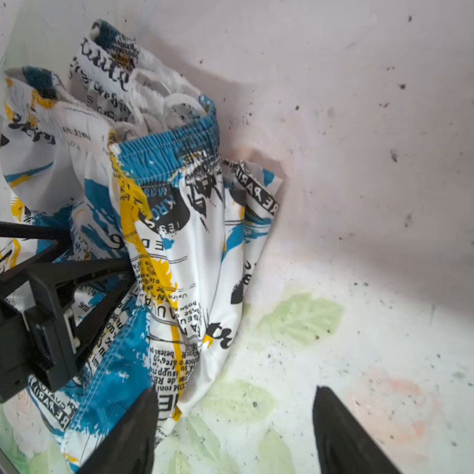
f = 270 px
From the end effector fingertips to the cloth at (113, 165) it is 12.6 centimeters.
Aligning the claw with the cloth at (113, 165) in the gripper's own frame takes 6.5 centimeters to the left and 6.1 centimeters up.
